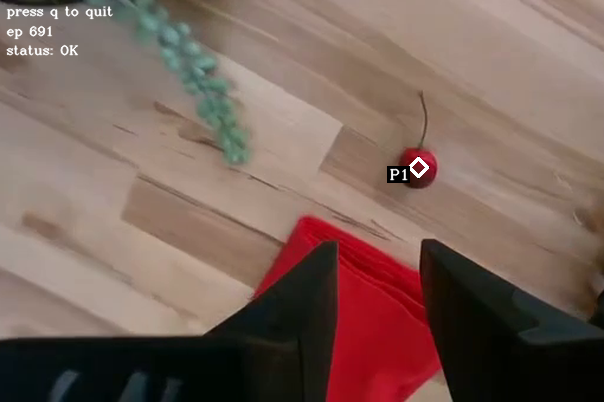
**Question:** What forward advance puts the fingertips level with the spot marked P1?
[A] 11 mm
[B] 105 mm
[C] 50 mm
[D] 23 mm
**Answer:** [B]

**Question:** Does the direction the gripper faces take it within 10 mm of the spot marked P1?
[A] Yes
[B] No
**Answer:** [B]

